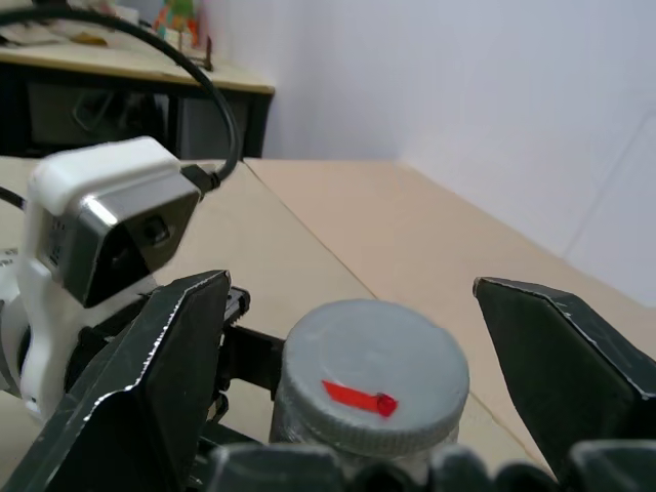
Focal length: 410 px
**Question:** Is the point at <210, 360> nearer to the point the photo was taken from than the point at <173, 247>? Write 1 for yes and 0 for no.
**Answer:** 1

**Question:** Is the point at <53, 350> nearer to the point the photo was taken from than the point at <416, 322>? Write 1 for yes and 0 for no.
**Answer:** 0

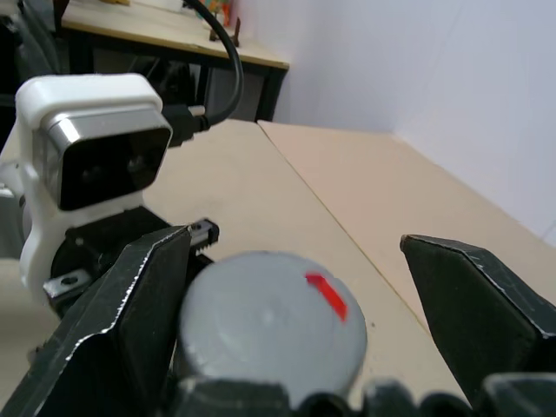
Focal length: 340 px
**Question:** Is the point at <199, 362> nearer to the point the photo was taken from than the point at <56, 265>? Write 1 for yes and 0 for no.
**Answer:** 1

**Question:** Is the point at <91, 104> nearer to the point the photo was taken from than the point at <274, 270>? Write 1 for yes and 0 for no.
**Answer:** 0

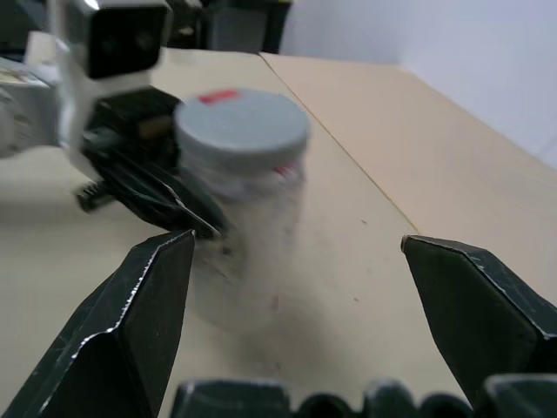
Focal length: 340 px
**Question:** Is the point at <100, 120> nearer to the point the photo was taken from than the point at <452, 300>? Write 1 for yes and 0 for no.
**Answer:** 0

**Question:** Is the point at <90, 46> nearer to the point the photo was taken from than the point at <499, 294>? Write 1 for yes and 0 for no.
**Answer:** 0

